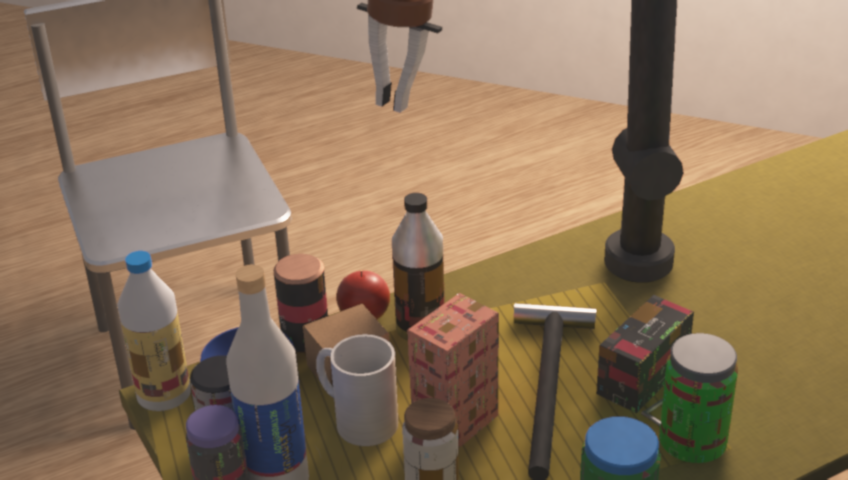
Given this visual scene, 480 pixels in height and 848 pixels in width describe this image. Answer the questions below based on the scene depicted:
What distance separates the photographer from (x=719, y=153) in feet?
12.247

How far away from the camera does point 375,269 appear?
10.829 ft

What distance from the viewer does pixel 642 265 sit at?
177.9 cm

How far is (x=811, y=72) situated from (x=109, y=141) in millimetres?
2118

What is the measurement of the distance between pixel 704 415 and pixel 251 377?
518 millimetres

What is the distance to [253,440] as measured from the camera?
1419 mm

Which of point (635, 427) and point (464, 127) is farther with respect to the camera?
point (464, 127)

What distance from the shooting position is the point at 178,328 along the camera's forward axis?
1.569 metres

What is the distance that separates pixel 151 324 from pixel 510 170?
2.257m

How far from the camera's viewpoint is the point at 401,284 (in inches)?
65.23

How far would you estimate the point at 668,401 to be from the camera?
1474 mm

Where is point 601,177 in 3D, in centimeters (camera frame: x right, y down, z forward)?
(51.1, -18.0, 364.2)

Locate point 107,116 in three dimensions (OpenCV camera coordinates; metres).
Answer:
(-1.008, -0.393, 4.029)

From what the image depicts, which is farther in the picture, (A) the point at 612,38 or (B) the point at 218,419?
(A) the point at 612,38

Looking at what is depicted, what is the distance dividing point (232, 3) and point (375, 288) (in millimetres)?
2876

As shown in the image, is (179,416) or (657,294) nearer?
(179,416)

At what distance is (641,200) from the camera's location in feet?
5.717
